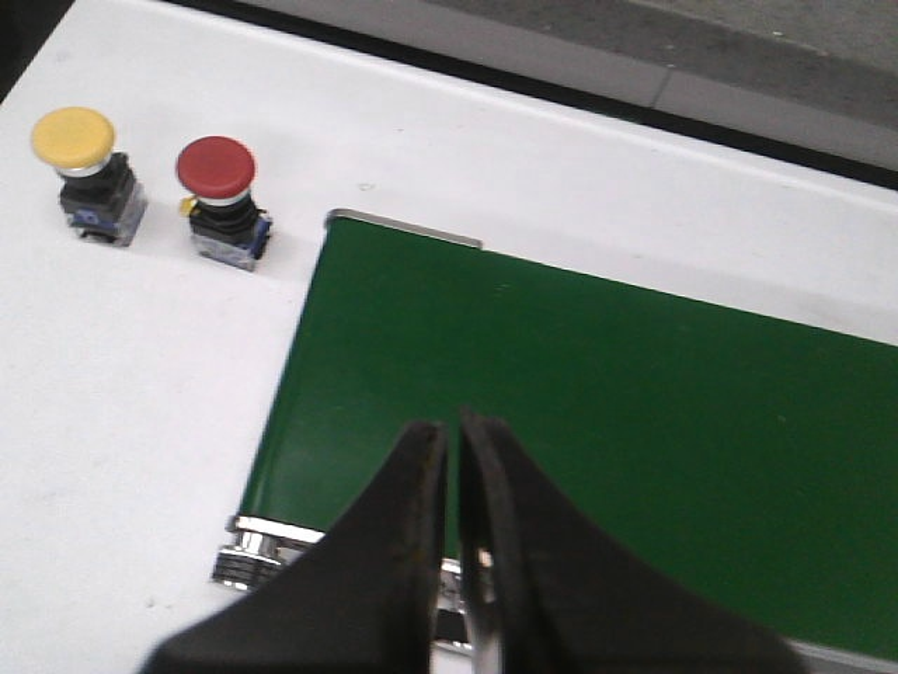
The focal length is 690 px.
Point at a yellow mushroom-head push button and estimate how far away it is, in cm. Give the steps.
Position in the image: (82, 153)
Edges: (60, 109), (124, 245)
Span in pixels = √((124 - 60)² + (245 - 109)²) = 150 px
True span ≈ 7.9 cm
Depth = focal length · true span / span in pixels = 690 · 7.9 / 150 = 36.3 cm
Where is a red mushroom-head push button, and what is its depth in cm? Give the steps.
Position in the image: (220, 188)
Edges: (176, 167), (256, 167)
Span in pixels = 256 - 176 = 80 px
True span ≈ 3.8 cm
Depth = focal length · true span / span in pixels = 690 · 3.8 / 80 = 32.8 cm
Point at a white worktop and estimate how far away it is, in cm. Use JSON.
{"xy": [125, 406], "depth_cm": 35.5}
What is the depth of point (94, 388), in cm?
35.7
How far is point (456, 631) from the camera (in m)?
0.285
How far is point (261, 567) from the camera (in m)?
0.262
